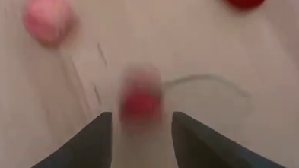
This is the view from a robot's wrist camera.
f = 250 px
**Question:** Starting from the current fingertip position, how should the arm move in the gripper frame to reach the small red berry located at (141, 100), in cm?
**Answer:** 0.1 to the left, 0.0 up, 1.9 forward

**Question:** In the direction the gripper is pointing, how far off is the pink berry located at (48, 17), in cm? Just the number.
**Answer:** 3.1

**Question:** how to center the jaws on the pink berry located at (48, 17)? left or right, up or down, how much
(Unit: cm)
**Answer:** 4.8 to the left, 4.1 up

